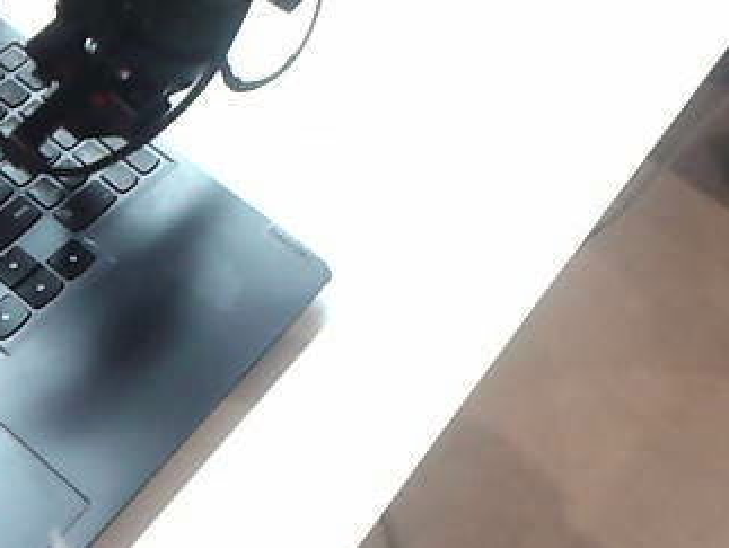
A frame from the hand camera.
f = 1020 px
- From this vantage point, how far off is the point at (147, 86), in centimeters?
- 39.3 cm
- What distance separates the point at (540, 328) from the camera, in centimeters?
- 146.9 cm
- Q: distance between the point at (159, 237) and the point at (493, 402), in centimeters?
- 96.1 cm
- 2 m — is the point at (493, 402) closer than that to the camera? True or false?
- True
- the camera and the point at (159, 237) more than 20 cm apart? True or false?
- True
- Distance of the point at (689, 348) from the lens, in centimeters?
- 150.7 cm
